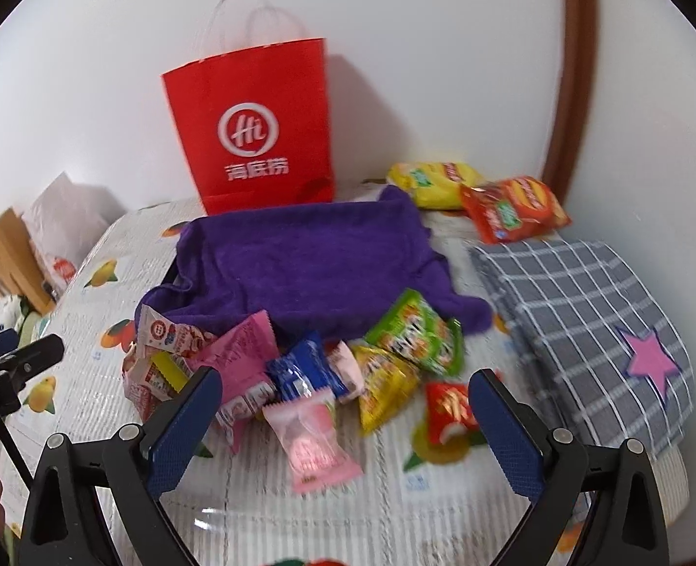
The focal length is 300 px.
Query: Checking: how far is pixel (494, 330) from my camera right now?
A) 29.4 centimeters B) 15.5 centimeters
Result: A) 29.4 centimeters
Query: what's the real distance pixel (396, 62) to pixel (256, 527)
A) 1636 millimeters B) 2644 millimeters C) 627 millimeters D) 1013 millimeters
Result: C) 627 millimeters
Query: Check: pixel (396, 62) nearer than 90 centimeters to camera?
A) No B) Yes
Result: B) Yes
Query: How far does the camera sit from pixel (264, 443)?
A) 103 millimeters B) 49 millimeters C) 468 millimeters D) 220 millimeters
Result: D) 220 millimeters
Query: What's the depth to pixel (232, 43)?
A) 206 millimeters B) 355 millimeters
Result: B) 355 millimeters
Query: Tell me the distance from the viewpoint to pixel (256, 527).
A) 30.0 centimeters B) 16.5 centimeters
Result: B) 16.5 centimeters
